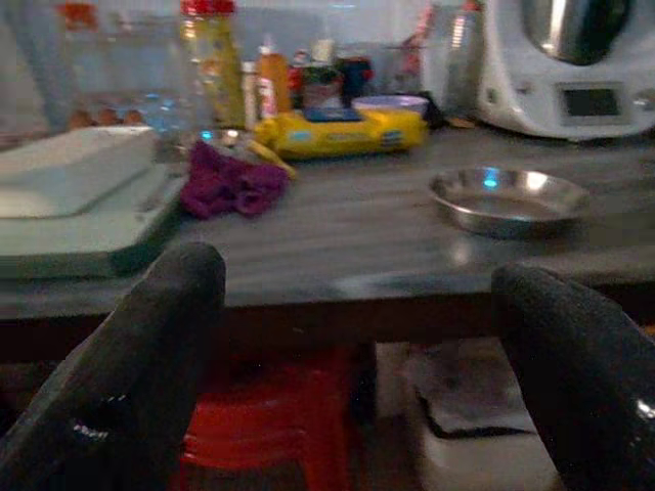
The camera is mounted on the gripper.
1. Distance of the yellow packet seen at (338, 130) from the lens? Use a full sentence.
The camera sees the yellow packet seen at (338, 130) at a depth of 0.605 m.
2. Does the white appliance seen at (569, 62) or the purple cloth seen at (234, 182) sit farther from the camera? Use a full sentence.
Comparing how far the white appliance seen at (569, 62) and the purple cloth seen at (234, 182) are from the camera, the farther is the white appliance.
3. At what distance from the camera does the shallow steel dish seen at (509, 201) appear? Use a full sentence.
Seen from the camera, the shallow steel dish seen at (509, 201) lies at a depth of 0.442 m.
4. closer one? the spot at pixel (41, 27) / the spot at pixel (319, 438)
Use a full sentence.
In the comparison between the spot at pixel (41, 27) and the spot at pixel (319, 438), the closer to the camera is the spot at pixel (319, 438).
5. What's the depth of the spot at pixel (375, 58) in this frame? Use a full sentence.
The estimated depth of the spot at pixel (375, 58) from the camera is 0.871 m.
